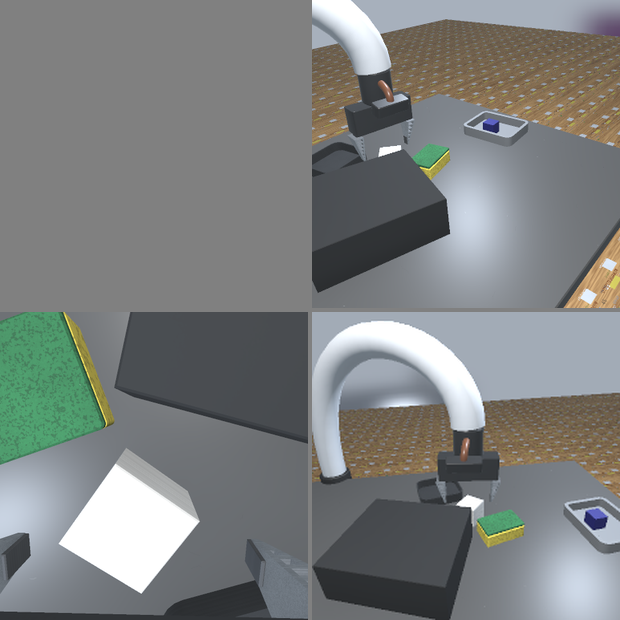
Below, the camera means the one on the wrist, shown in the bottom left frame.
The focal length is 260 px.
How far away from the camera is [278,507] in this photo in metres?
0.168

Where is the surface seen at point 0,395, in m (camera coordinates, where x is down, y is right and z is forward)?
(-0.031, -0.067, 0.119)

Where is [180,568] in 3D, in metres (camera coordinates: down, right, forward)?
(0.069, 0.018, 0.177)

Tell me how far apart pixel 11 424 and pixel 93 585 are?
0.117 meters

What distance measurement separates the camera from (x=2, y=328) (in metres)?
0.113

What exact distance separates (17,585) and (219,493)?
146mm

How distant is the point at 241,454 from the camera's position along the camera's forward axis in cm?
16.0

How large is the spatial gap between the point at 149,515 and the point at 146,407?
66 millimetres

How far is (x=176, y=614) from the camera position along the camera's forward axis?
6.80 inches

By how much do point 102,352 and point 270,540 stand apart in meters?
0.156

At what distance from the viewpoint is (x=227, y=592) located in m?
0.176

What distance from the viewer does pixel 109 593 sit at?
18.1 centimetres

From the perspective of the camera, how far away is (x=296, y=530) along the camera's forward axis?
17.1cm

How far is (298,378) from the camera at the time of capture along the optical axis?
0.077m

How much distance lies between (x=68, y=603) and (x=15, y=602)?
1.37 inches

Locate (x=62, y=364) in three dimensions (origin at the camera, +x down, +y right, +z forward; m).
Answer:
(-0.044, -0.039, 0.116)

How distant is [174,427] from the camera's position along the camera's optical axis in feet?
0.513
